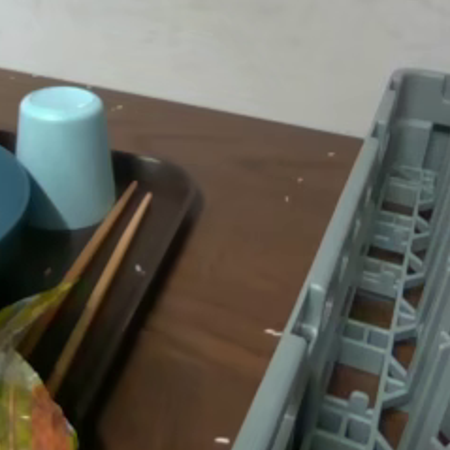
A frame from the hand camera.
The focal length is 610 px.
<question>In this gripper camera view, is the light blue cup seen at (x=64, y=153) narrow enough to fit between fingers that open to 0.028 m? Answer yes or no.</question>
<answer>No</answer>
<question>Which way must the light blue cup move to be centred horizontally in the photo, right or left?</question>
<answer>right</answer>
